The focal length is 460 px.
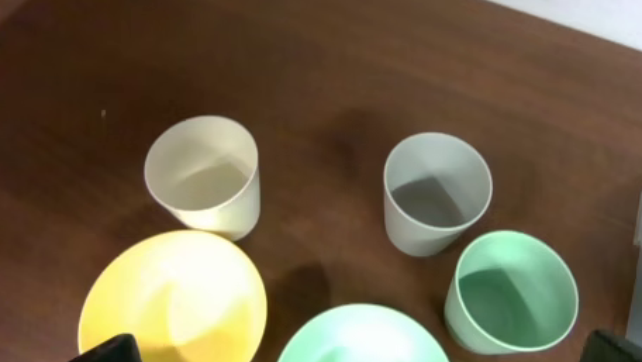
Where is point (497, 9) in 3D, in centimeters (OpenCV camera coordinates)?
(20.8, -20.2, 52.4)

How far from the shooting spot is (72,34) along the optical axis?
516mm

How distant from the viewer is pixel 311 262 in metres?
0.377

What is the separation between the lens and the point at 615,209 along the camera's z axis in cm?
38.9

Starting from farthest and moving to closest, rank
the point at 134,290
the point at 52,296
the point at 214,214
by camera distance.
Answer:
the point at 52,296, the point at 134,290, the point at 214,214

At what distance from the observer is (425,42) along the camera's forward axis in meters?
0.499

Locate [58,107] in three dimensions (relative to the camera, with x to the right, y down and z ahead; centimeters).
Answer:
(-25.0, -7.0, 46.6)

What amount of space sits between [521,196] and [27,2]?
566 millimetres

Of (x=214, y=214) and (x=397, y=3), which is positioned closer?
(x=214, y=214)

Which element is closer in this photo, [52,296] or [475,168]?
[475,168]

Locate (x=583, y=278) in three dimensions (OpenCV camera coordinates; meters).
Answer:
(0.220, 0.081, 0.360)

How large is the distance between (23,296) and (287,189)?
22.1cm

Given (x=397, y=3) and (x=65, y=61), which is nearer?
(x=65, y=61)

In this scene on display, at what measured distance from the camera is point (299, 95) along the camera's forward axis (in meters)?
0.466

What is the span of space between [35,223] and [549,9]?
0.560 meters

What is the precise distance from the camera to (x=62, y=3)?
0.541m

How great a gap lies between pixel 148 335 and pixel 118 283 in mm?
45

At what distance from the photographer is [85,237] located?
0.396 metres

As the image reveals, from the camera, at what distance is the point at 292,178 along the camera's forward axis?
1.371ft

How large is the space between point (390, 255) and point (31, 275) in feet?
0.940

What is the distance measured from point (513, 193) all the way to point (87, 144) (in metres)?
0.393

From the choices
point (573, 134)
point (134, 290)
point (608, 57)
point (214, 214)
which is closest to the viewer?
point (214, 214)

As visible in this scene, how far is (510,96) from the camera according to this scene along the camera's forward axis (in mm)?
459
